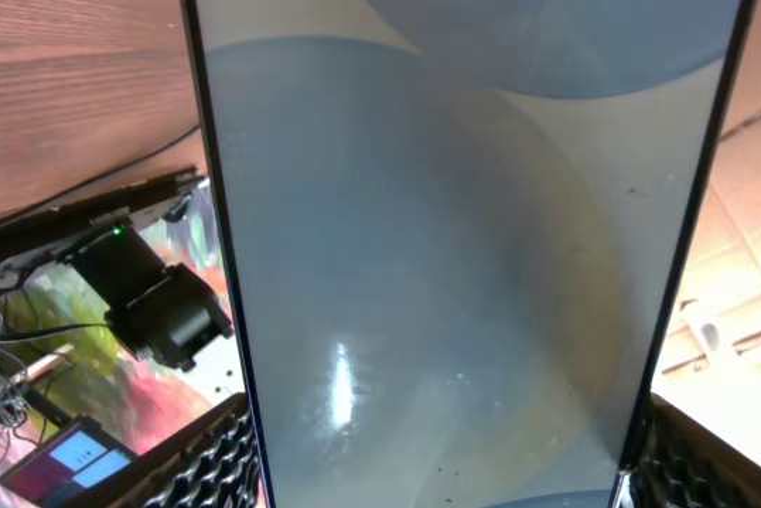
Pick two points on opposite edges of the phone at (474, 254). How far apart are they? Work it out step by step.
Physical size ≈ 7.8 cm
Edges: (225, 254), (685, 254)
Size in pixels = 685 − 225 = 460 px
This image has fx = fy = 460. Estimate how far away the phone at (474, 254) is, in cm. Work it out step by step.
Distance from the camera = focal length × physical size / size in pixels = 460 × 7.8 / 460 = 7.8 cm
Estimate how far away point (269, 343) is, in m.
0.083
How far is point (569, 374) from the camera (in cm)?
8.7
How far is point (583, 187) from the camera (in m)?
0.075
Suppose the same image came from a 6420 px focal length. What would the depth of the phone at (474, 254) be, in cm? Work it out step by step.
Distance from the camera = focal length × physical size / size in pixels = 6420 × 7.8 / 460 = 108.9 cm
